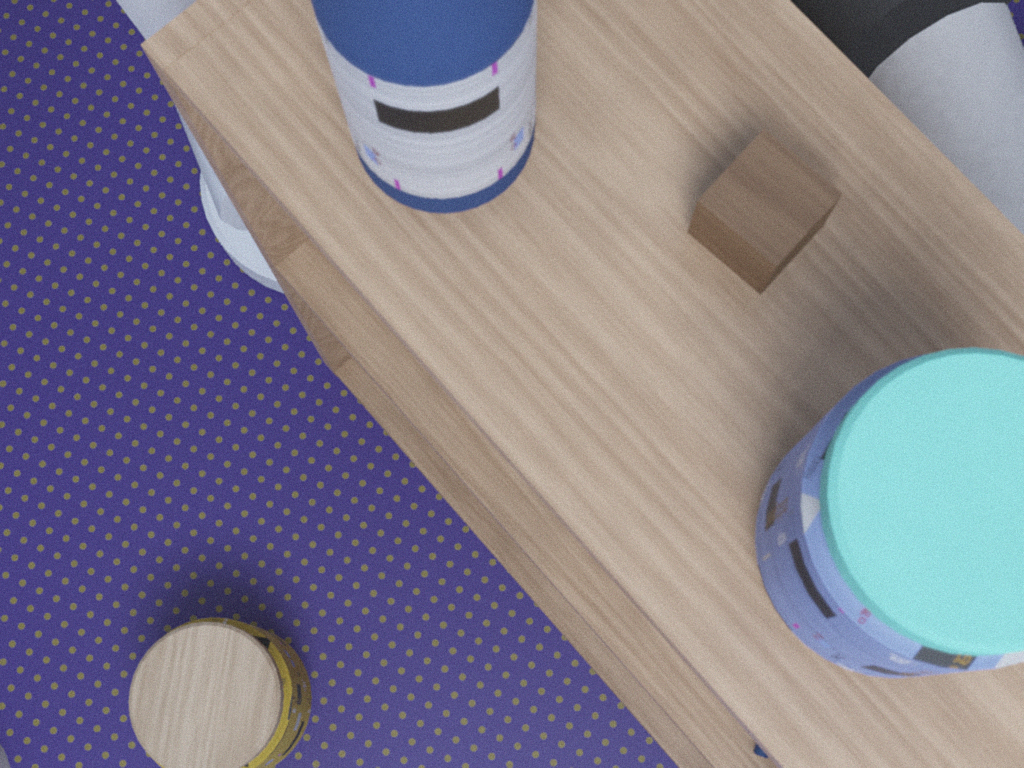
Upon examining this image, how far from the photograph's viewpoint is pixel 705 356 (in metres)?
0.48

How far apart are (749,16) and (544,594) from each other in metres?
0.48

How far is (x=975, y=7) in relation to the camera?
67.8 cm

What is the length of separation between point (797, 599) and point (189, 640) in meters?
0.48

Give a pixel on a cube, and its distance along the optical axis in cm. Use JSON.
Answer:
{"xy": [762, 211], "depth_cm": 45.4}

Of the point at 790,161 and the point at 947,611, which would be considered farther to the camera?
the point at 790,161

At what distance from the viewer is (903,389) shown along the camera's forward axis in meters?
0.37

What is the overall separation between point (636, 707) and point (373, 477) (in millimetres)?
212

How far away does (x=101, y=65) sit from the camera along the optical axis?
0.99 meters

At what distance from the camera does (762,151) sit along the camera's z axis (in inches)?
18.04

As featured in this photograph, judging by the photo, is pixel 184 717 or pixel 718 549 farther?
pixel 184 717

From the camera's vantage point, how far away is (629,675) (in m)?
0.90

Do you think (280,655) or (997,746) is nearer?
(997,746)

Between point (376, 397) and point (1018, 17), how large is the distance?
49.0 centimetres

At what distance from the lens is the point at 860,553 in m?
0.36

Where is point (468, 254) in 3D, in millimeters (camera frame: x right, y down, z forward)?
(-14, -42, 485)

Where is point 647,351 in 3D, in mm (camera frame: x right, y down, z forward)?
(43, -10, 477)

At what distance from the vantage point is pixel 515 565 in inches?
35.81
